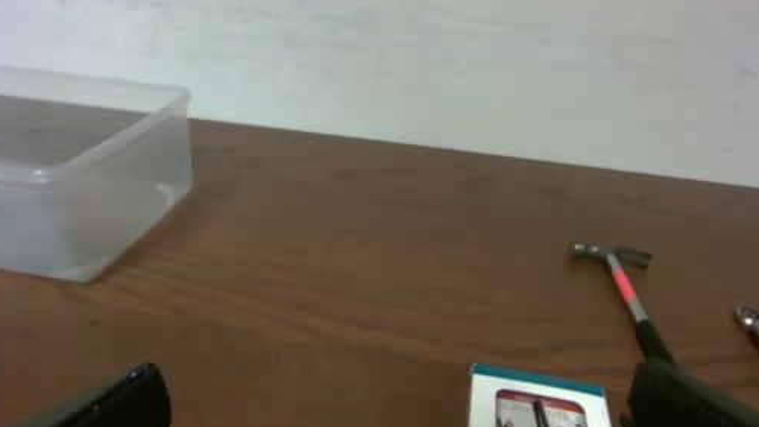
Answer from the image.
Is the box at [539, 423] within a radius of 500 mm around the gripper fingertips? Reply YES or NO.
YES
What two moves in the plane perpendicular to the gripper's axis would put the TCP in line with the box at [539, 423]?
80 mm right, 137 mm down
